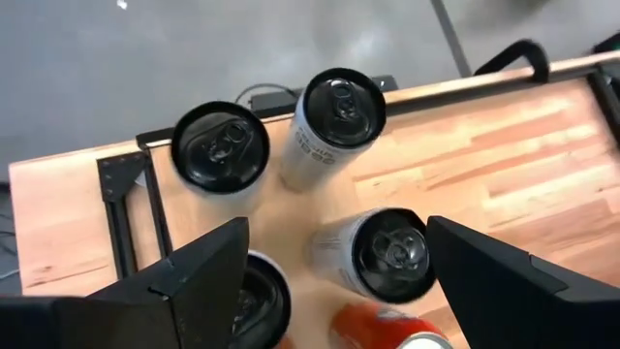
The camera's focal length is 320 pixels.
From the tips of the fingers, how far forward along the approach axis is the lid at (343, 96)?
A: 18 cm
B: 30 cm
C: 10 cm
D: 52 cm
C: 10 cm
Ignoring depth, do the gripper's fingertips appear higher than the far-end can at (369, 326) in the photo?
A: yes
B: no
A: yes
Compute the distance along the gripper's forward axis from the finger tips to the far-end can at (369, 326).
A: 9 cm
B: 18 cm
A: 9 cm
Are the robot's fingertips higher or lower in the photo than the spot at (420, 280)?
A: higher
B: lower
A: higher
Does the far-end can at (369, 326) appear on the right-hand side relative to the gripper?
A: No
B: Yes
B: Yes
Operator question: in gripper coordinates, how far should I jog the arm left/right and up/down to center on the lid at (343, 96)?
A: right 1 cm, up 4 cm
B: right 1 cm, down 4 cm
A: right 1 cm, up 4 cm
